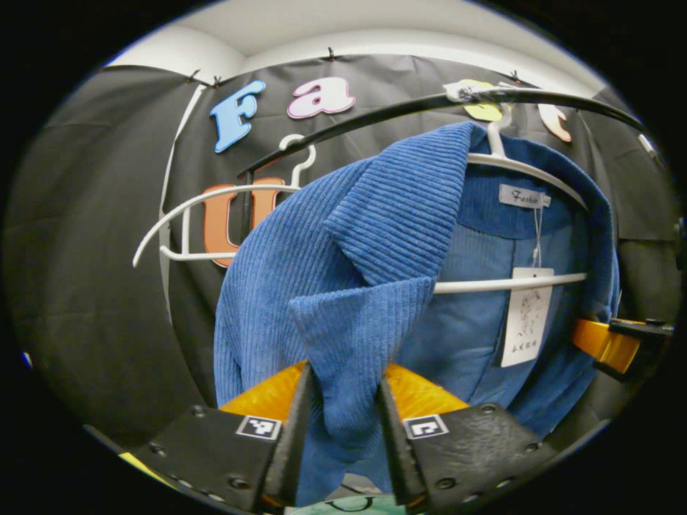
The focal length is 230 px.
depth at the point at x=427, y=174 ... 9.9 cm
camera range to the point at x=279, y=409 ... 7.3 cm
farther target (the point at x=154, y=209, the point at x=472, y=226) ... the point at x=154, y=209
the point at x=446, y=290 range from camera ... 12.7 cm
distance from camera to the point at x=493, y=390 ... 12.9 cm
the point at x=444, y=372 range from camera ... 13.4 cm
